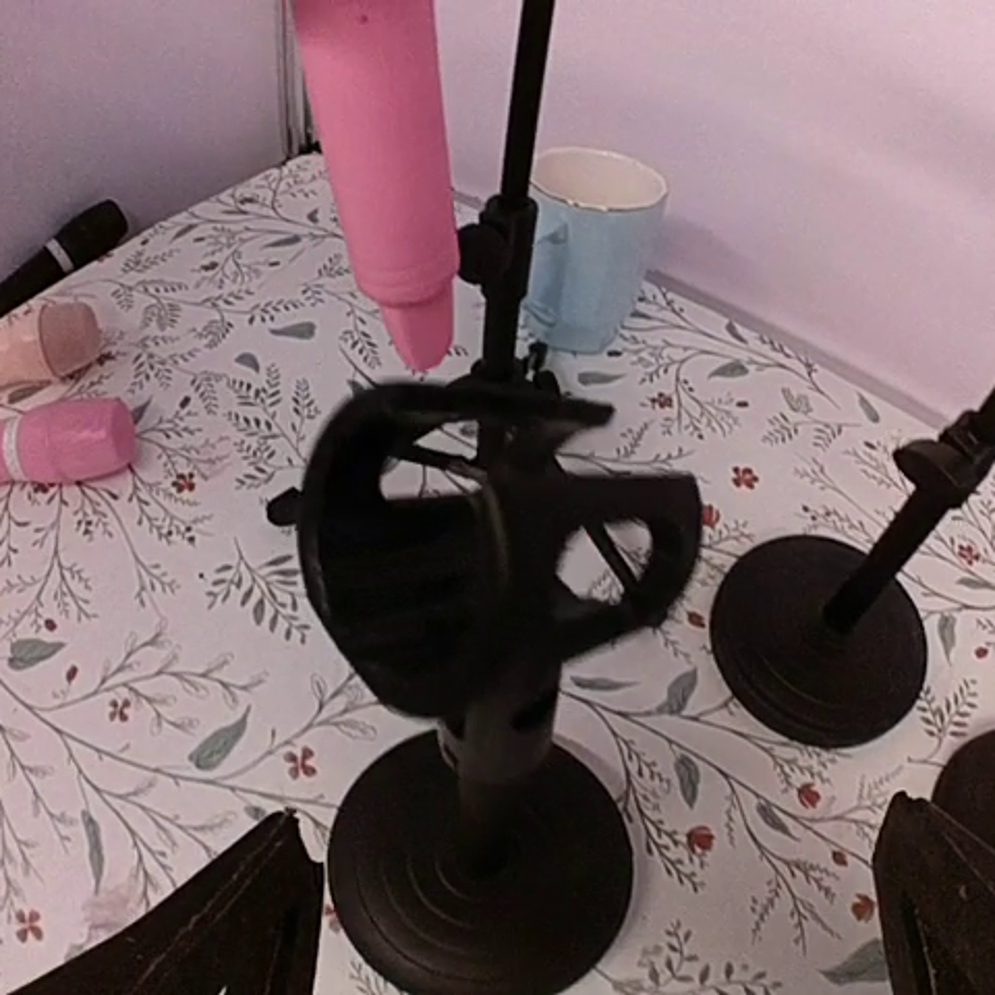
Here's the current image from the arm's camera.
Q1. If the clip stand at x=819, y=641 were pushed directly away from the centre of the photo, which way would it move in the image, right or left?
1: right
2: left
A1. 1: right

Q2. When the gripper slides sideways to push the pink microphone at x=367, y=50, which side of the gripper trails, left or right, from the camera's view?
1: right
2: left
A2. 1: right

